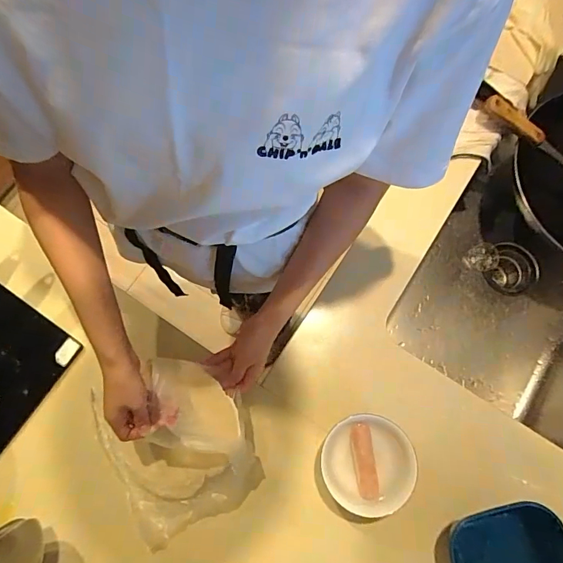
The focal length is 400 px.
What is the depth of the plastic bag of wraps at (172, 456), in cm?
55.9
